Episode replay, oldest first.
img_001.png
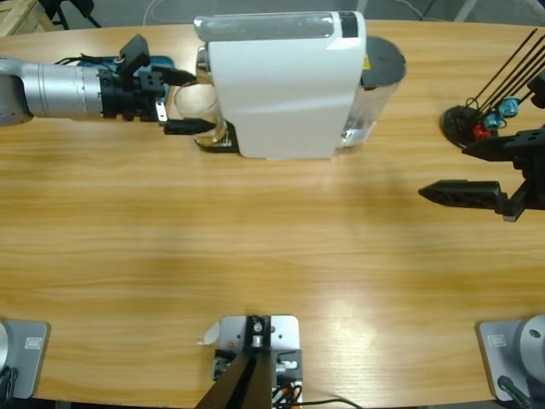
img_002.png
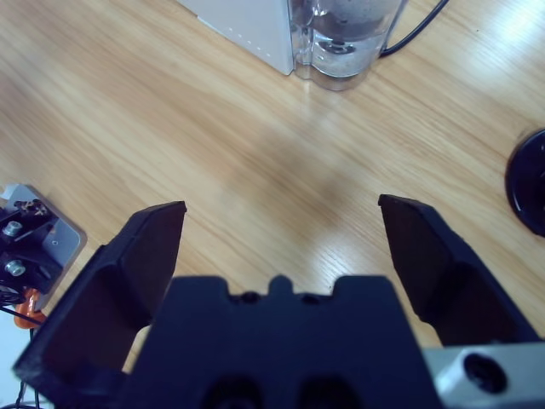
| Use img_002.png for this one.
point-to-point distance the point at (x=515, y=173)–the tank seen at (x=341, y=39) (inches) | 8.1 |
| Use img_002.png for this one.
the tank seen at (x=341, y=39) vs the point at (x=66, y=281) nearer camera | tank seen at (x=341, y=39) |
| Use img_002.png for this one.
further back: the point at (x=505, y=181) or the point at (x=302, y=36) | point at (x=505, y=181) |
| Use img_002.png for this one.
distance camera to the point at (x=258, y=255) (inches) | 10.4 |
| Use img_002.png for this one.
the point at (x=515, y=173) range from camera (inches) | 9.2 |
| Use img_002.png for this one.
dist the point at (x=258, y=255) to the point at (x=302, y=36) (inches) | 7.9 |
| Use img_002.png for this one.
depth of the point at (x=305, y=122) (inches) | 10.4 |
